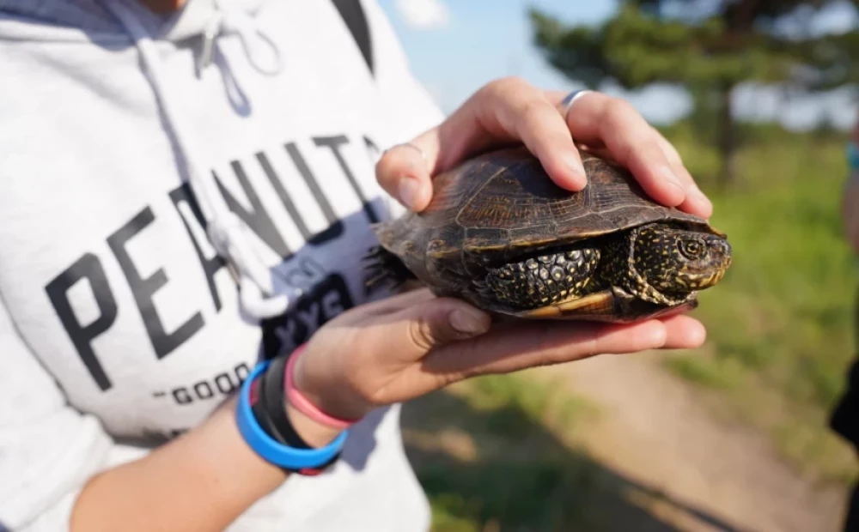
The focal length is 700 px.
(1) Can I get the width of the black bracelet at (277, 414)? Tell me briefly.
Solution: The black bracelet at (277, 414) has a width of 1.2 cm.
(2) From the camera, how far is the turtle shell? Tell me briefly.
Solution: Relative to the camera, the turtle shell sits at a depth of 31.9 cm.
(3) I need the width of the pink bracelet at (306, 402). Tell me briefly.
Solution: In reality, the pink bracelet at (306, 402) is 0.6 cm wide.
